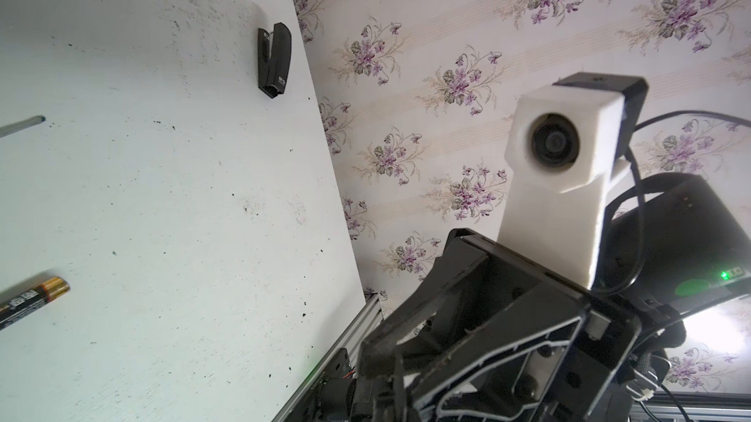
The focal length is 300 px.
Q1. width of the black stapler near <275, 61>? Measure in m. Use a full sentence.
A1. The estimated width of the black stapler near <275, 61> is 0.052 metres.

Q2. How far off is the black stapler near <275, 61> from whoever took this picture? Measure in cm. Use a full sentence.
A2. From the viewpoint of this photo, the black stapler near <275, 61> is 47.7 centimetres away.

